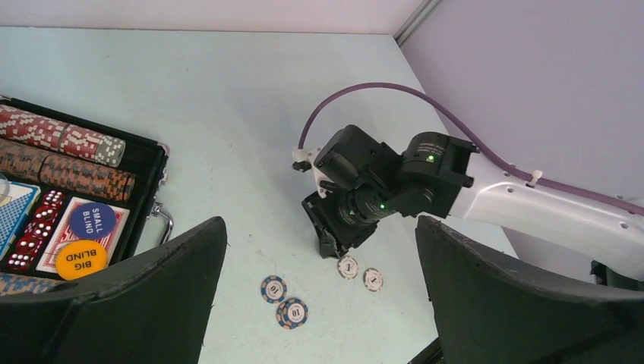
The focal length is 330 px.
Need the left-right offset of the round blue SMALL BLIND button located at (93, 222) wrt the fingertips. 279 mm to the left
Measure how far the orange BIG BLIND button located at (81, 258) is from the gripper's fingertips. About 366 mm
